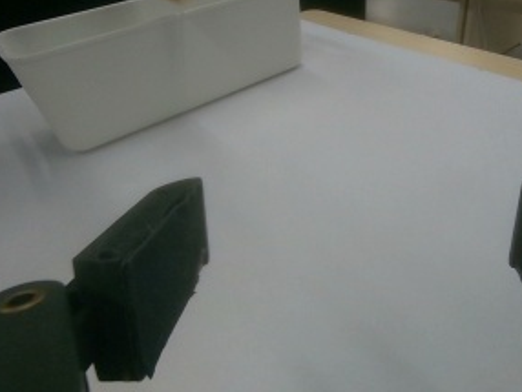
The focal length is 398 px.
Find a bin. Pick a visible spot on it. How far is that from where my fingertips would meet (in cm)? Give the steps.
Where the fingertips would meet: pixel (353, 196), depth ≈ 11.2 cm
Bin: pixel (156, 55), depth ≈ 35.1 cm
Ahead = object depth - fingertip depth = 35.1 - 11.2 = 23.9 cm
Right of the fingertips ≈ -15.6 cm
Down from the fingertips ≈ -11.1 cm
Distance = √(ahead² + right² + down²) = √(23.9² + (-15.6)² + (-11.1)²) = 30.6 cm
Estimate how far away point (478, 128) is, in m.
0.338
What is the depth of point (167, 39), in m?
0.350
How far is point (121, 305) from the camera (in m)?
0.063
